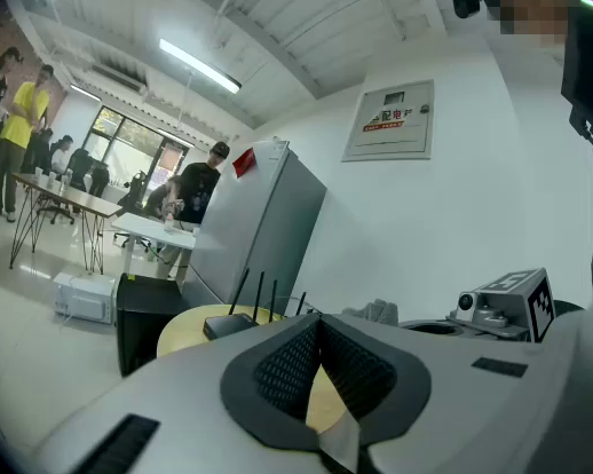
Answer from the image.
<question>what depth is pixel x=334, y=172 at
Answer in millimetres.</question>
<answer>946</answer>
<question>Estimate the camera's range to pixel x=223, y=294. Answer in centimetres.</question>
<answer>82.9</answer>
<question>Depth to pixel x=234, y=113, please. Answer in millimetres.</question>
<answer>2730</answer>
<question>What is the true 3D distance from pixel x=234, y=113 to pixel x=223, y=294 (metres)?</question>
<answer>3.281</answer>
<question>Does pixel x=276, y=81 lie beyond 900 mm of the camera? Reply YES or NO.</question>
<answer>YES</answer>
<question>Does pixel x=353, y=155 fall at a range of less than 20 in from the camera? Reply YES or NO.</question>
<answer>NO</answer>
